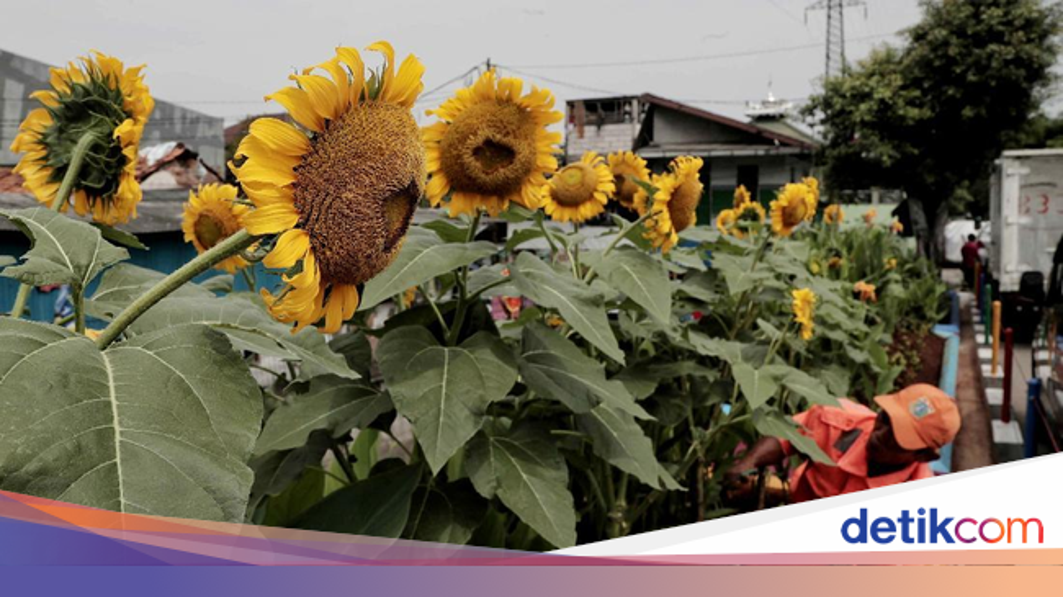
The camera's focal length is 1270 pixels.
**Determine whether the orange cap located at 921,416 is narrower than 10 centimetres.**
no

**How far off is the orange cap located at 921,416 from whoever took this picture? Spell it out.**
three hundred forty-one centimetres

